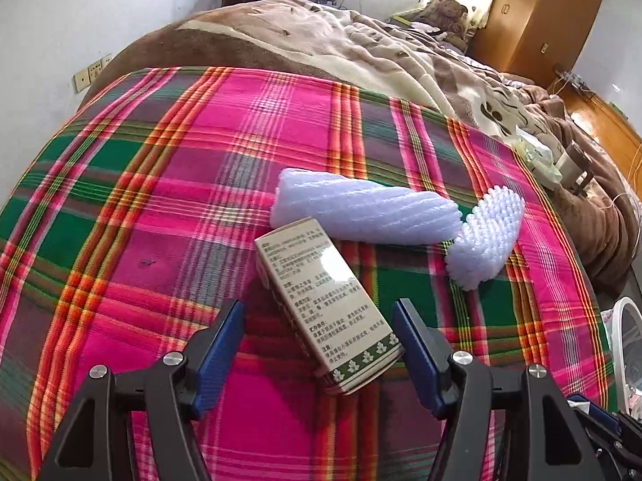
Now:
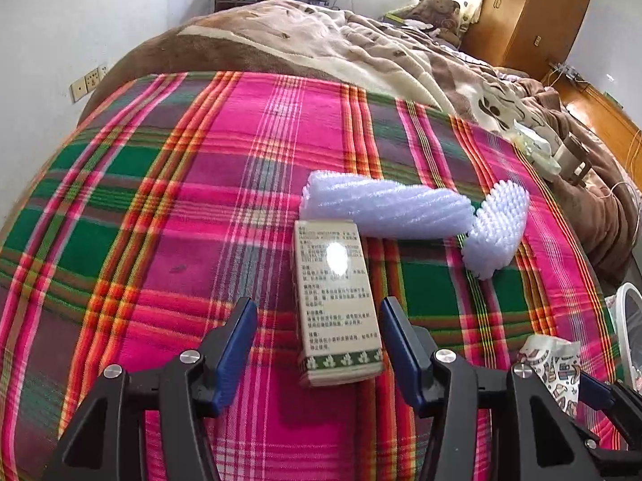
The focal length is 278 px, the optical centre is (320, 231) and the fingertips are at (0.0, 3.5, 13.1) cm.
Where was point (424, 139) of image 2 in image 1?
[416, 140]
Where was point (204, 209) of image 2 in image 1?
[176, 205]
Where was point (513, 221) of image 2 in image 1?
[505, 230]
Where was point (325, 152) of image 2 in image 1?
[307, 150]
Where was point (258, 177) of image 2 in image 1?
[234, 173]
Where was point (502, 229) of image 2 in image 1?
[491, 238]
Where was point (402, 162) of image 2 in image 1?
[390, 162]
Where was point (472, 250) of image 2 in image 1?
[456, 259]
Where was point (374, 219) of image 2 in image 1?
[347, 220]
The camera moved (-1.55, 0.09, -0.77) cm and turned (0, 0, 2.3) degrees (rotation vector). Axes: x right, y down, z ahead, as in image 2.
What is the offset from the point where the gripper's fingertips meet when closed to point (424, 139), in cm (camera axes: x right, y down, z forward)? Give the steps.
Same point in image 1: (416, 140)
Lens distortion: too large to triangulate
Depth by eye ~ 25.7 cm
Right of the camera ~ 10.6 cm
Down from the camera ~ -9.4 cm
From the fingertips = (right, down, depth) - fingertips = (10.6, -9.4, 25.7) - (0.0, 3.5, 13.1) = (10.6, -12.9, 12.6) cm
Between the fingers? no
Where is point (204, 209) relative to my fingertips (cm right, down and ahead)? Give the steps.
Same point in image 1: (176, 205)
Lens distortion: too large to triangulate
Depth by eye ~ 15.4 cm
Right of the camera ~ -6.9 cm
Down from the camera ~ -1.3 cm
From the fingertips = (right, down, depth) - fingertips = (-6.9, -1.3, 15.4) - (0.0, 3.5, 13.1) = (-6.9, -4.8, 2.3) cm
Between the fingers? no
